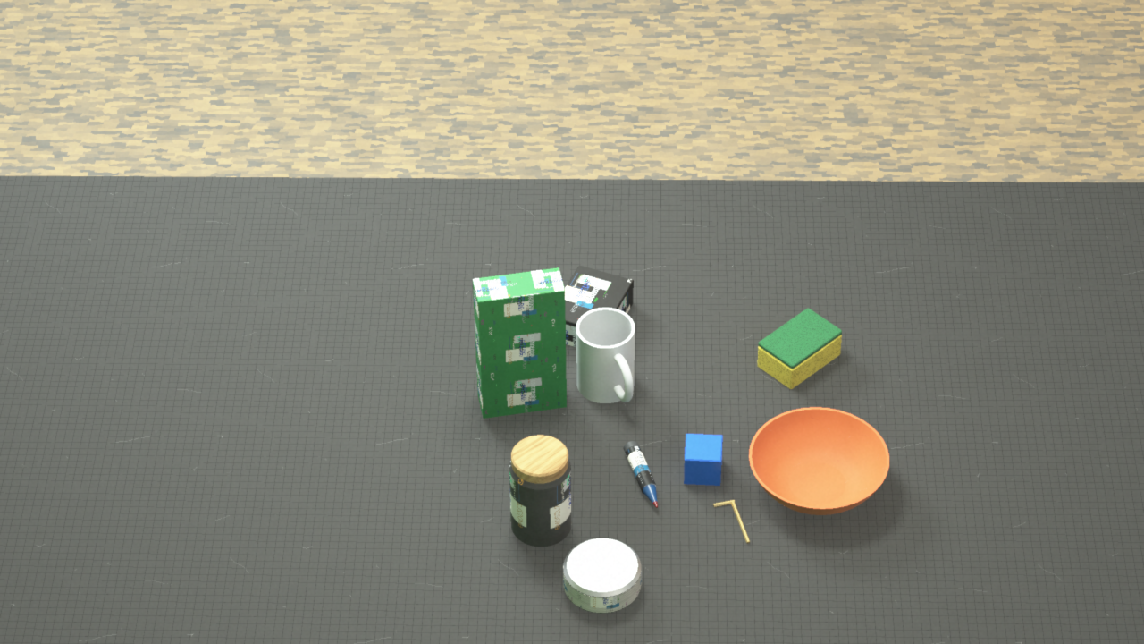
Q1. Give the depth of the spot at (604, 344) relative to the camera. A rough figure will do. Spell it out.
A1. eleven feet

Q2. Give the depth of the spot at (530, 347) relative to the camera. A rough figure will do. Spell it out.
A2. eleven feet

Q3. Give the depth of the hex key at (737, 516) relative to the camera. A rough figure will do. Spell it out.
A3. eleven feet

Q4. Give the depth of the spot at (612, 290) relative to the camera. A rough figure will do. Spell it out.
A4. eleven feet

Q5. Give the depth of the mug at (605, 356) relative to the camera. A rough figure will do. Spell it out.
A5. eleven feet

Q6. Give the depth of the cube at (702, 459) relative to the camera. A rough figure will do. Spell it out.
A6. eleven feet

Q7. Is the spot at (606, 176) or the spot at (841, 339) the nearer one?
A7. the spot at (841, 339)

